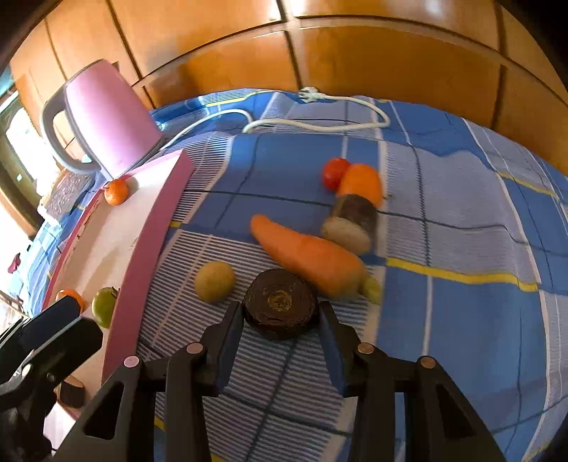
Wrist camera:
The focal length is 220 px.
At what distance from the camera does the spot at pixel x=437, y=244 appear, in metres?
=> The depth is 0.130 metres.
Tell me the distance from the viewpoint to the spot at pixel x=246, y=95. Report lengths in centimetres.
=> It's 33.4 centimetres away.
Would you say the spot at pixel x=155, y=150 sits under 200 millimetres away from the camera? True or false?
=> False
